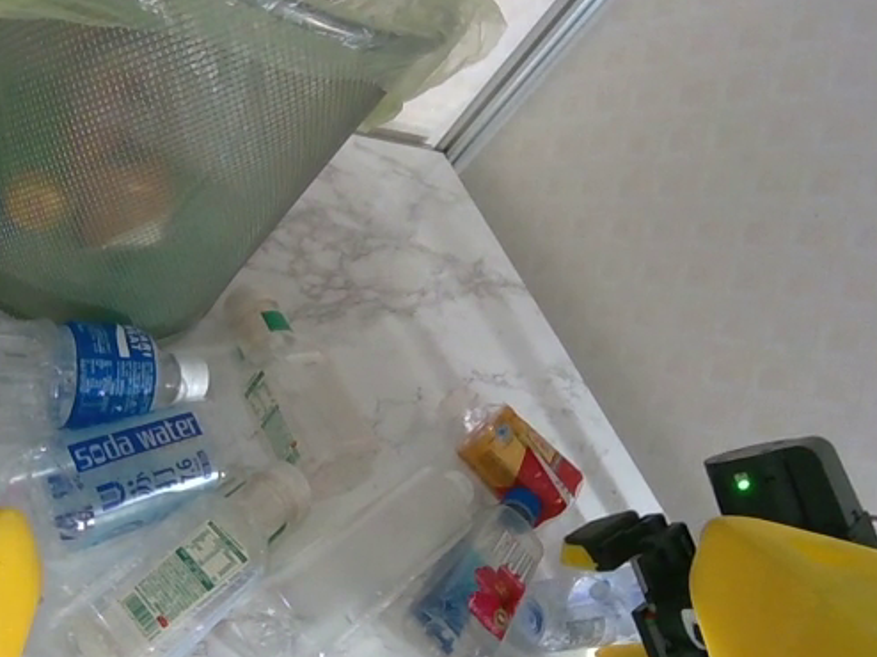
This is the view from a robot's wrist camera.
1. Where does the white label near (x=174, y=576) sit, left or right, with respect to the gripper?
left
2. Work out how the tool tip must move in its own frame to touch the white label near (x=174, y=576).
9.5 centimeters left, 20.3 centimeters down, 17.0 centimeters forward
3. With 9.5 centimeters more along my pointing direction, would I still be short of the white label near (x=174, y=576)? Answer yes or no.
yes
